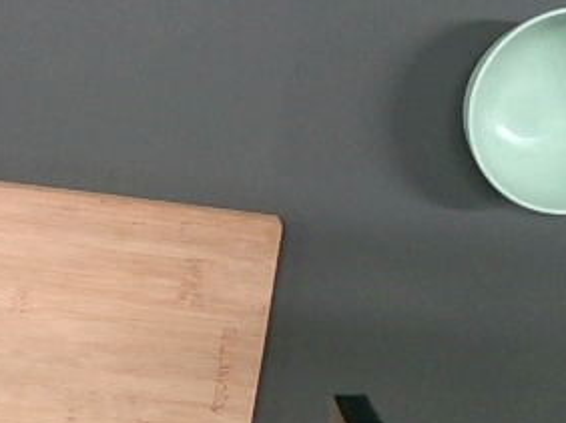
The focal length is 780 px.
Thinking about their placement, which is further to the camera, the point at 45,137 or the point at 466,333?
the point at 466,333

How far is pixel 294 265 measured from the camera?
58.8 cm

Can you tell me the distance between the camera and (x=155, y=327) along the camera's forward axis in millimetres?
571

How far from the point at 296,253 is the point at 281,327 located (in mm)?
59

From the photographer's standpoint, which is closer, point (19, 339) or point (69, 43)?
point (69, 43)

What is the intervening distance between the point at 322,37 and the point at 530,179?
17.4cm

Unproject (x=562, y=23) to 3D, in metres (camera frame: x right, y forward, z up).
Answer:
(0.182, 0.540, 0.126)

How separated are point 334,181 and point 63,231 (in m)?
0.198

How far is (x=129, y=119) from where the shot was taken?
0.543 metres

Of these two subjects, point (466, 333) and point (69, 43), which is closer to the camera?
point (69, 43)

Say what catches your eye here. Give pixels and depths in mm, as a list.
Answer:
- cutting board (45,335): 562 mm

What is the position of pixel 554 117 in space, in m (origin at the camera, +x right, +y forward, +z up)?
(0.187, 0.577, 0.067)

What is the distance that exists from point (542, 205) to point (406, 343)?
14.6 cm

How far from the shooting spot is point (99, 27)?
0.524 meters

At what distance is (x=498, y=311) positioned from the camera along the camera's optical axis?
24.42 inches

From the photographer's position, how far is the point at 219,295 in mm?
570

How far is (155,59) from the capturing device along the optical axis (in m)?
0.535

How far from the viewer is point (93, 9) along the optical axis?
520mm
